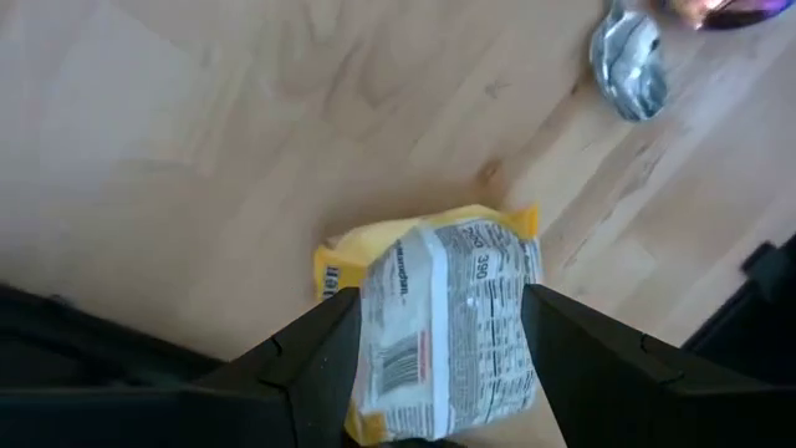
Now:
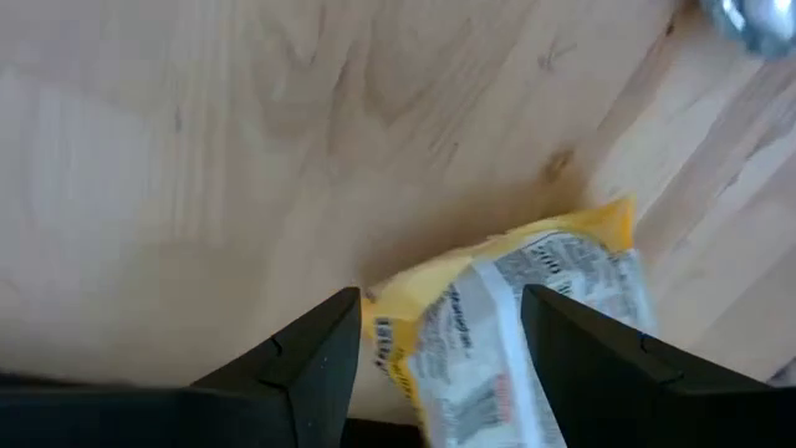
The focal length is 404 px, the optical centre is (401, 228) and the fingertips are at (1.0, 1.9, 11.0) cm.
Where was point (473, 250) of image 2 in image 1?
[419, 218]
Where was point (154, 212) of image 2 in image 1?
[167, 134]
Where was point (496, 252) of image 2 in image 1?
[437, 223]
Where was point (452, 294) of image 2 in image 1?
[398, 248]
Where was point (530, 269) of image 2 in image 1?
[461, 240]
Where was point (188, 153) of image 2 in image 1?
[207, 91]
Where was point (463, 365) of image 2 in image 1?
[397, 311]
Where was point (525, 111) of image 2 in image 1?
[472, 123]
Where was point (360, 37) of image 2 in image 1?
[363, 36]
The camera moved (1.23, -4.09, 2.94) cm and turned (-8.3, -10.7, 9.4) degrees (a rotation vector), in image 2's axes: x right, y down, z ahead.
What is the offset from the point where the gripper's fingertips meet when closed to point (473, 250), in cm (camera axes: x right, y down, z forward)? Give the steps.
In image 1: (419, 218)
Lens distortion: small
Corrected for the turn = (419, 218) rotated by (8.3, 10.7, -9.4) degrees = (490, 149)
Disparity in y = 149 - 250 = -101 px
Pixels from centre = 149 - 228 = -79 px
Depth = (focal length * move down - pixels from centre * move ahead) / disparity = (404 * (-4.09) - (-79) * 2.94) / (-101) = (-1652.36 - (-232.26)) / (-101) = -1420.1 / (-101) = 14.1 cm
Right of the camera = (x - centre x) * depth / focal length = (473 - 401) * 14.1 / 404 = 2.5 cm
Down from the camera = (y - centre y) * depth / focal length = (250 - 228) * 14.1 / 404 = 0.8 cm
Offset = (right, down, depth) - fingertips = (2.5, 0.8, 14.1) - (1.0, 1.9, 11.0) = (1.5, -1.1, 3.1) cm
Between the fingers? no
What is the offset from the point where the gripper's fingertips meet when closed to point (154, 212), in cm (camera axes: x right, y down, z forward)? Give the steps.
In image 1: (167, 134)
Lens distortion: small
Corrected for the turn = (167, 134) rotated by (8.3, 10.7, -9.4) degrees = (237, 114)
Disparity in y = 114 - 212 = -98 px
Pixels from centre = 114 - 228 = -114 px
Depth = (focal length * move down - pixels from centre * move ahead) / disparity = (404 * (-4.09) - (-114) * 2.94) / (-98) = (-1652.36 - (-335.16)) / (-98) = -1317.2 / (-98) = 13.4 cm
Right of the camera = (x - centre x) * depth / focal length = (154 - 401) * 13.4 / 404 = -8.2 cm
Down from the camera = (y - centre y) * depth / focal length = (212 - 228) * 13.4 / 404 = -0.5 cm
Offset = (right, down, depth) - fingertips = (-8.2, -0.5, 13.4) - (1.0, 1.9, 11.0) = (-9.2, -2.4, 2.4) cm
Between the fingers? no
